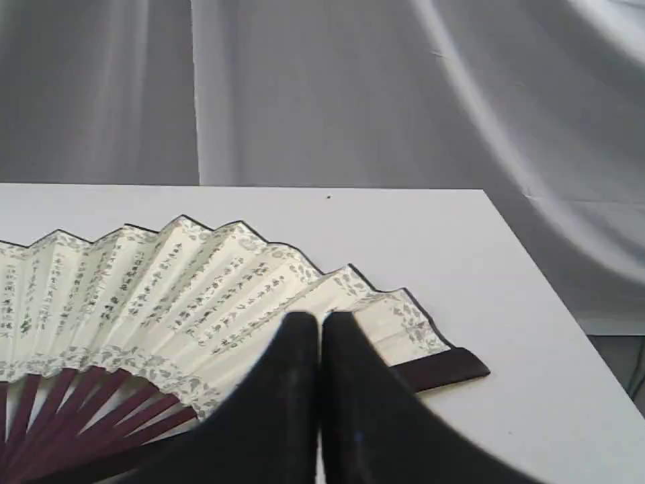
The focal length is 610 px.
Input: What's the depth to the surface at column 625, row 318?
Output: 172.4 centimetres or so.
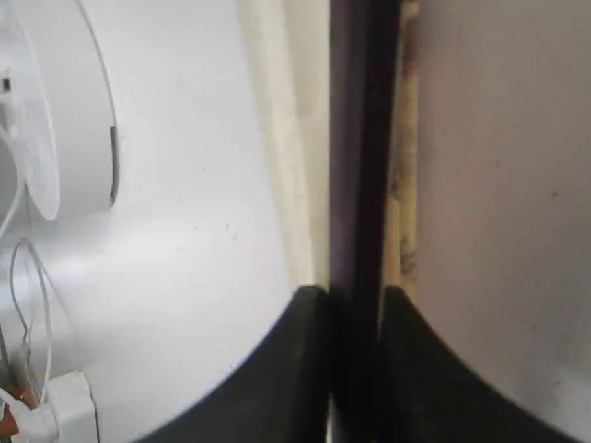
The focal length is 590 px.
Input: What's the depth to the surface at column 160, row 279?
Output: 32.3 centimetres or so.
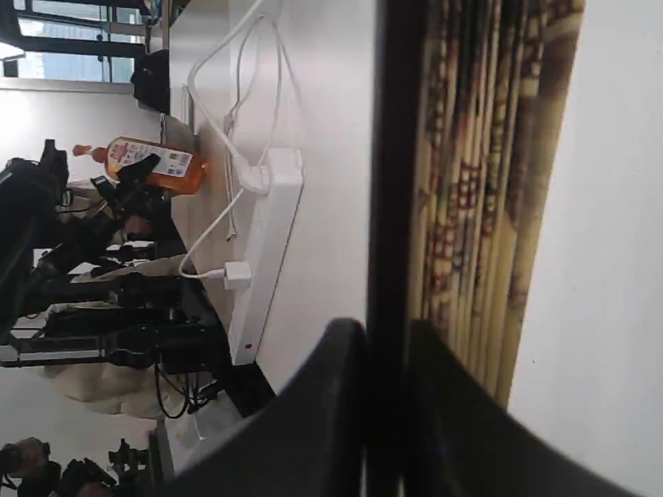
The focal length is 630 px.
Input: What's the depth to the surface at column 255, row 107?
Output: 85.8 centimetres or so.
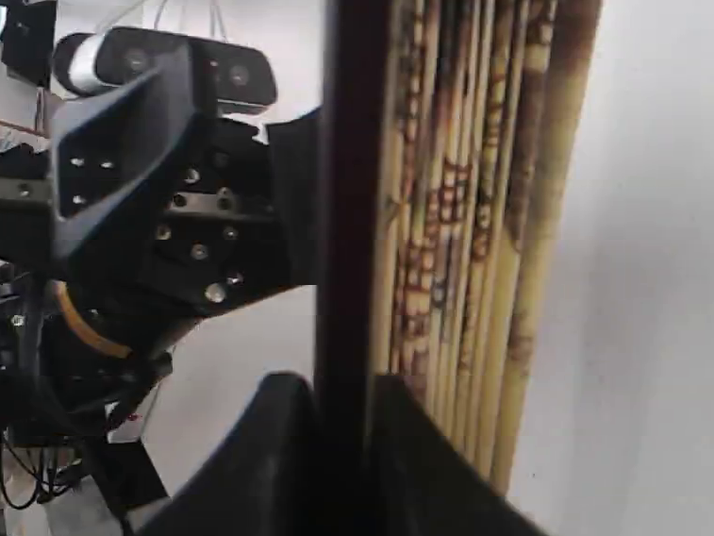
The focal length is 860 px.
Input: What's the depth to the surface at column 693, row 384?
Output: 24.2 centimetres or so.
